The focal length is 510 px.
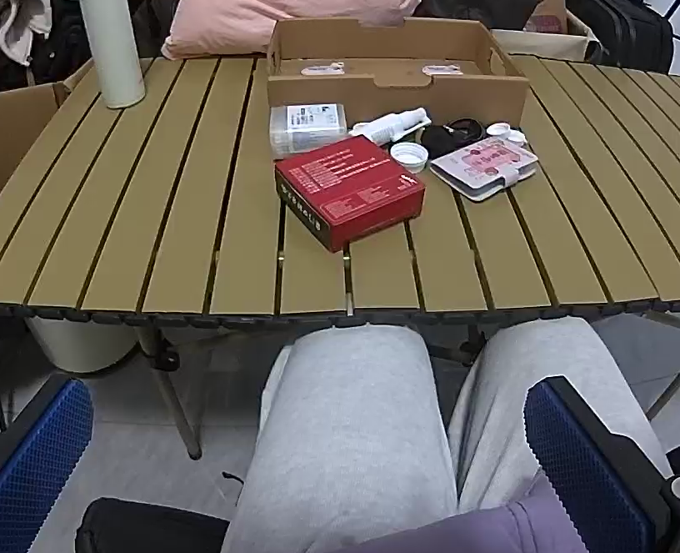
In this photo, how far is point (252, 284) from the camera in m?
0.423

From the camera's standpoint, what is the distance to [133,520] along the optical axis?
0.279 meters

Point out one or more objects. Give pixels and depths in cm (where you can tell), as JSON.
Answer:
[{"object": "slatted table", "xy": [644, 201], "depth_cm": 51.0}, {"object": "black cord", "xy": [457, 134]}, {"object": "open cardboard tray", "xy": [394, 88], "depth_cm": 54.6}, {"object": "white cap", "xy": [408, 155]}, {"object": "pink-patterned case", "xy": [486, 168], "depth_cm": 50.4}, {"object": "clear packet", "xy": [307, 126]}]

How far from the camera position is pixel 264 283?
423 mm

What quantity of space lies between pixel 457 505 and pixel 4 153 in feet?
2.803

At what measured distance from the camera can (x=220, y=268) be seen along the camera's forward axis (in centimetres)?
43.4

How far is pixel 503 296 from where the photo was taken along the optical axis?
1.364 feet

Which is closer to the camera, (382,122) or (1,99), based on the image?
(382,122)

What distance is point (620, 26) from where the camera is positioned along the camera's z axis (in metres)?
0.733

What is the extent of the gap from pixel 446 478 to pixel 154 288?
27.9cm

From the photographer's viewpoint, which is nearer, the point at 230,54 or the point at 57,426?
the point at 57,426

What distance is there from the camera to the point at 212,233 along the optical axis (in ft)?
1.519

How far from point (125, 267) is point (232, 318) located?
4.62 inches

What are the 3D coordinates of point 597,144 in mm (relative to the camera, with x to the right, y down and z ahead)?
(331, -160, 582)

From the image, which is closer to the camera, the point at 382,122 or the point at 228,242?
the point at 228,242

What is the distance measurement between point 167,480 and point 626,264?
0.731m

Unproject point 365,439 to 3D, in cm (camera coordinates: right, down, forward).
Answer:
(1.7, 10.6, 32.3)

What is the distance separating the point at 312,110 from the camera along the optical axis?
0.533 m
